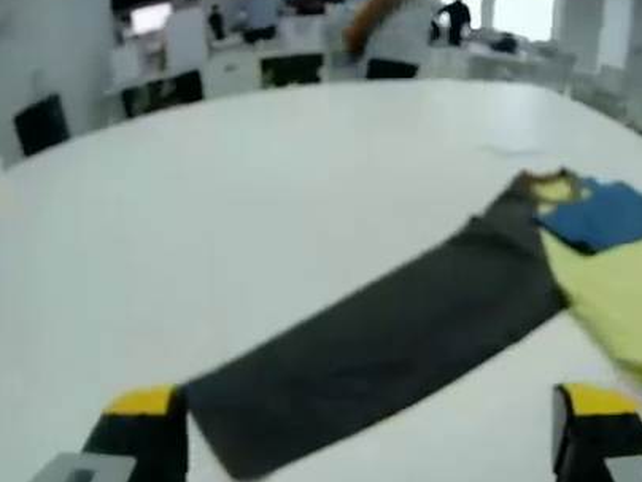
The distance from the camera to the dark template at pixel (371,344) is 24 cm.
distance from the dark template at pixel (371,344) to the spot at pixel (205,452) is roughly 14 cm
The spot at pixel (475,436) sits 17 cm from the camera.
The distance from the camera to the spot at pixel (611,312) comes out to 22 cm.
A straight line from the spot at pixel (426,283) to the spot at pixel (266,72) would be 228 cm long.
